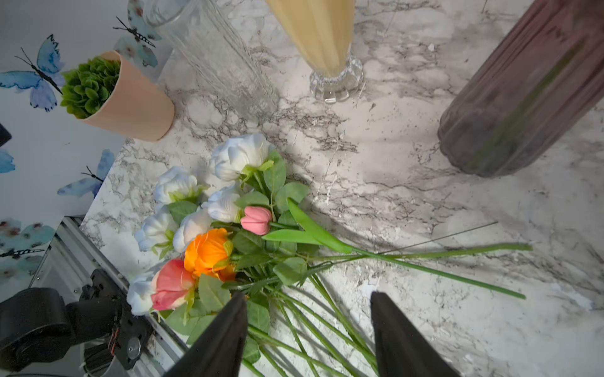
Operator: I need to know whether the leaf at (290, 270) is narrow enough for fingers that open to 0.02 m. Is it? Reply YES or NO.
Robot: NO.
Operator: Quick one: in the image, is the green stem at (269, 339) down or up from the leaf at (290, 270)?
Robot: Down.
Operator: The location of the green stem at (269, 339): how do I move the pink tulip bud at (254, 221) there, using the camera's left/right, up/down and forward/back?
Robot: 0.02 m to the right / 0.14 m down / 0.00 m back.
